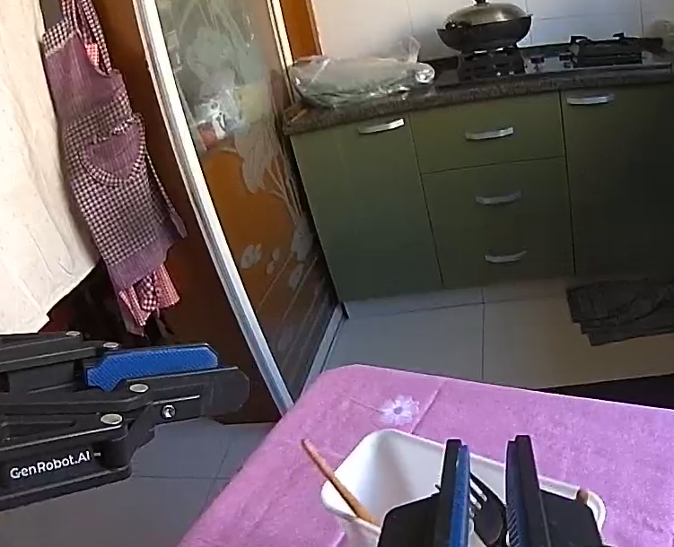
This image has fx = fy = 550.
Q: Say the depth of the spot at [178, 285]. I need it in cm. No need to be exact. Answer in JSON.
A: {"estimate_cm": 152}
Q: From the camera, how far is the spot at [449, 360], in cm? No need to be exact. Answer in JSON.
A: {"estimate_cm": 175}
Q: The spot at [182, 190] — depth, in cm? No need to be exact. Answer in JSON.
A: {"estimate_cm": 133}
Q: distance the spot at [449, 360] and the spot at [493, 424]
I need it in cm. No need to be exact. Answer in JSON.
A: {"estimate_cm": 128}
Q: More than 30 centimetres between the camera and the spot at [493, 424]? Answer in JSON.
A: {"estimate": true}
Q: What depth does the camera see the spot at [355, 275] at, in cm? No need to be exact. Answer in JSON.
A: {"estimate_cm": 203}
